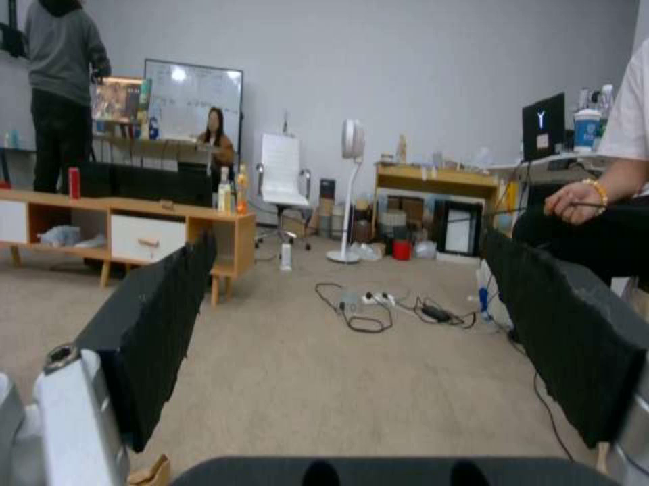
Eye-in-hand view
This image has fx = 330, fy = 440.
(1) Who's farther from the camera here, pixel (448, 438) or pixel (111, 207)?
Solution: pixel (111, 207)
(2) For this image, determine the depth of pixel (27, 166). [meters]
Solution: approximately 3.49 m
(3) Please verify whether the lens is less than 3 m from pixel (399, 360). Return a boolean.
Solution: true
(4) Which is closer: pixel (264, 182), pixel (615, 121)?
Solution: pixel (615, 121)
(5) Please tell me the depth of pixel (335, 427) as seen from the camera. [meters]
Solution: approximately 1.03 m
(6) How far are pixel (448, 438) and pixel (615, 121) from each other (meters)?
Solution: approximately 0.90 m
